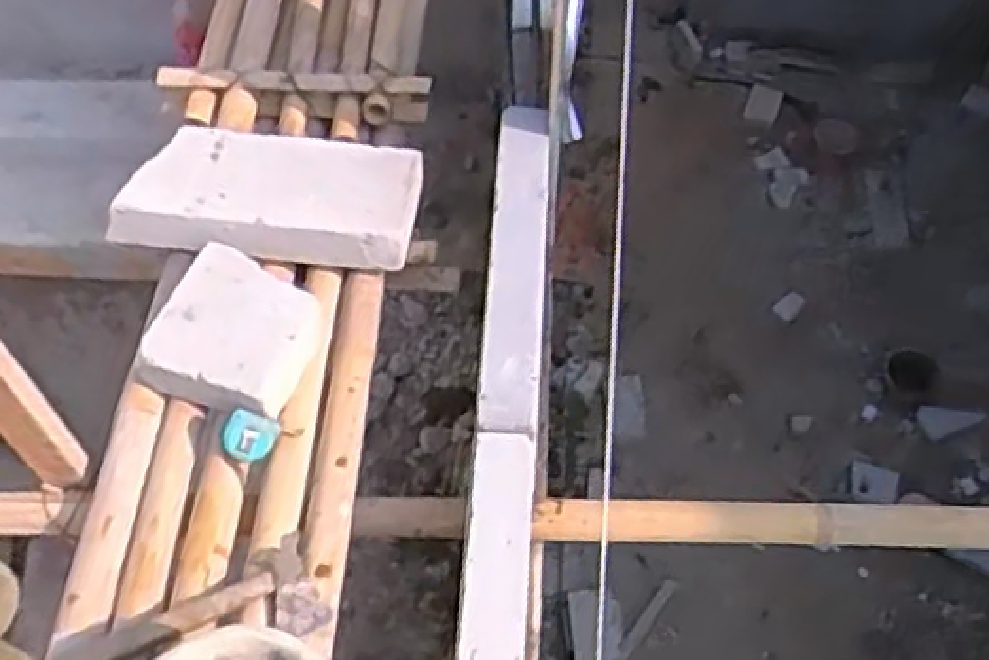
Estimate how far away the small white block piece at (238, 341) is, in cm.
149.8
